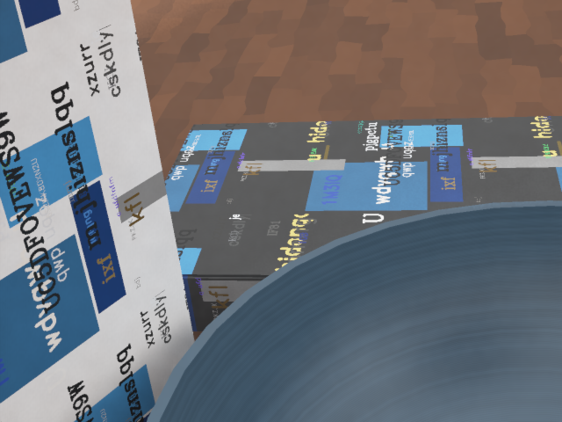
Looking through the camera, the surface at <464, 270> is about 26.9 cm away.
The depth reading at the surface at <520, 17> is 57.9 cm.
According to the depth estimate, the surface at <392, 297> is 26.6 cm from the camera.
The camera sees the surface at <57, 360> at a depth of 20.2 cm.
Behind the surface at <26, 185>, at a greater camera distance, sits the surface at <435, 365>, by 8.5 cm.
